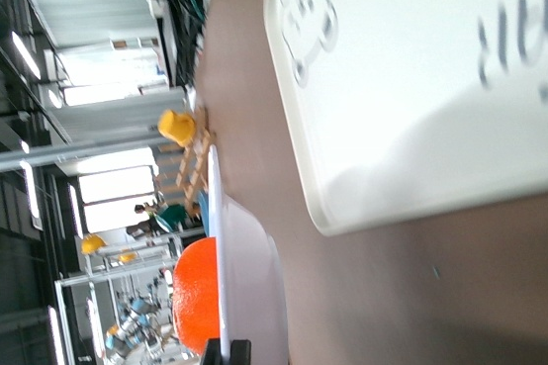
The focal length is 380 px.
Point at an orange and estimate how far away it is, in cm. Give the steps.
Position in the image: (196, 306)
Endpoints: (193, 243), (197, 352)
Apparent span = √((197 - 193)² + (352 - 243)²) = 109 px
True span ≈ 6.2 cm
Depth = focal length × true span / apparent span = 380 × 6.2 / 109 = 21.6 cm
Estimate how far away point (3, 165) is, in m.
1.182
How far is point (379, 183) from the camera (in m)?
0.292
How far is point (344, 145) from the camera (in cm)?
33.1
